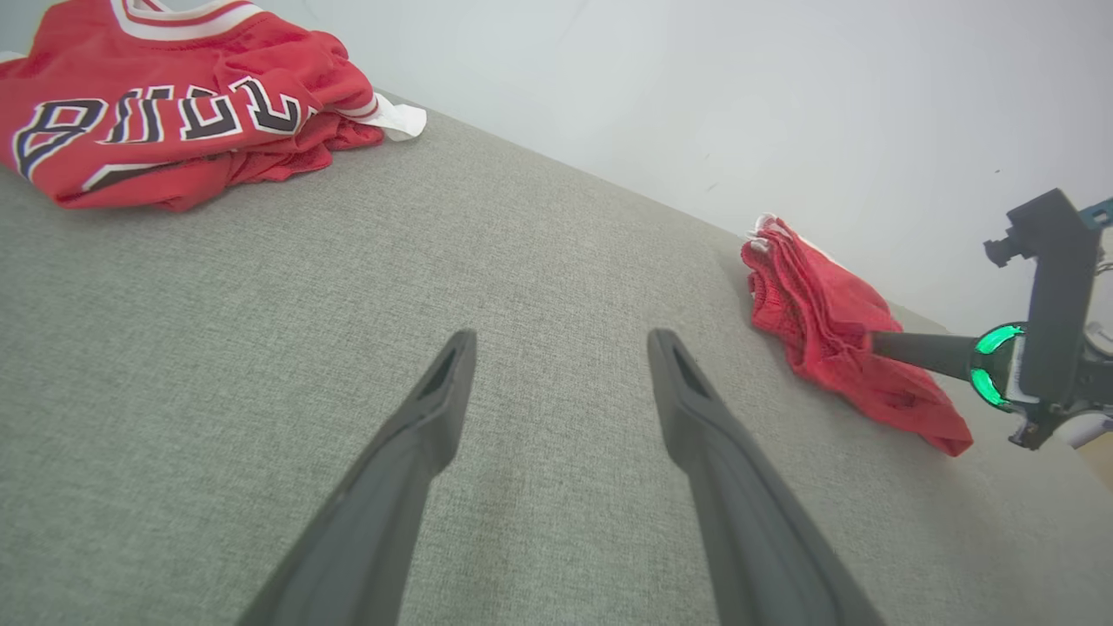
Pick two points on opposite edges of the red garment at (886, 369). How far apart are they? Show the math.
True span ≈ 18.6 cm
Endpoints: (753, 271), (968, 429)
Span in the image = √((968 - 753)² + (429 - 271)²) = 267 px
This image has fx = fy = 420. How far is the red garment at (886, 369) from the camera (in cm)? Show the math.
Depth = focal length × true span / span in the image = 420 × 18.6 / 267 = 29.3 cm
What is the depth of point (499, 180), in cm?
34.5
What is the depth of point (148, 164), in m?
0.18
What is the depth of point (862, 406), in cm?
28.5
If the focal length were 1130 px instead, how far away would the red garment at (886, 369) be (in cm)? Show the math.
Depth = focal length × true span / span in the image = 1130 × 18.6 / 267 = 78.7 cm
